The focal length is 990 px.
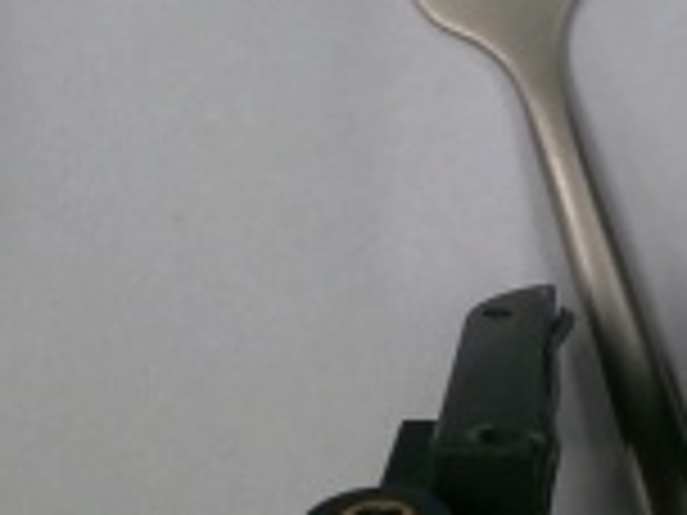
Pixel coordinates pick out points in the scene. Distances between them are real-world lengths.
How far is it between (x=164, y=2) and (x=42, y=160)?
2.3cm

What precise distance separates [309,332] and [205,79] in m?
0.03

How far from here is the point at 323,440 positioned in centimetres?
11.7

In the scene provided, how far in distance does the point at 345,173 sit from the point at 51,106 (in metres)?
0.03

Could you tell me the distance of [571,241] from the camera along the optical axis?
111 millimetres

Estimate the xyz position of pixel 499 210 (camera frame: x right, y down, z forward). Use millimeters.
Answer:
(18, -5, 113)

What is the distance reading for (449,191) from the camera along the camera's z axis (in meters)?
0.11

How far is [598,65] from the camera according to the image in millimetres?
110

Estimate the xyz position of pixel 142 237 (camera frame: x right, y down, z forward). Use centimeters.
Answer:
(-2.2, -0.2, 12.1)

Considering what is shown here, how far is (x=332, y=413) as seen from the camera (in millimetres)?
117

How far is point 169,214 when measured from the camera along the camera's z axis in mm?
120

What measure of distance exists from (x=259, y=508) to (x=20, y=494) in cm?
2.8

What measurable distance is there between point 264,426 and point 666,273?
0.05m

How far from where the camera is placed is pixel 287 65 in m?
0.12

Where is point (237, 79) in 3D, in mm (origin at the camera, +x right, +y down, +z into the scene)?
(-11, -20, 118)

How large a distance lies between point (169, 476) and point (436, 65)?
57mm

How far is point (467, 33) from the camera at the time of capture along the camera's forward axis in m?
0.11

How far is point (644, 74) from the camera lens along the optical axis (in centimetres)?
10.9
